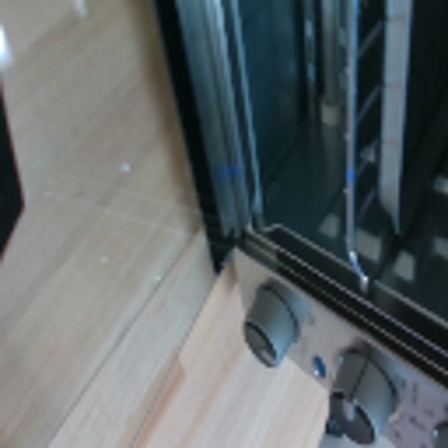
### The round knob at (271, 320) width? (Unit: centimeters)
3.0 centimeters

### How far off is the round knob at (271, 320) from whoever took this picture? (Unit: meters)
0.279 meters

